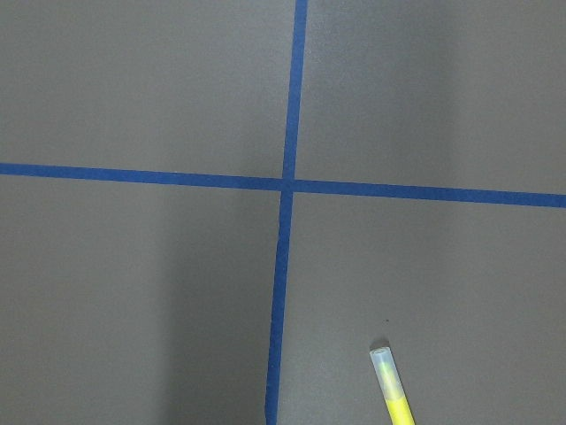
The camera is 12.9 inches above the tabletop.
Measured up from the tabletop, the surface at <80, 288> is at 0.0 inches.
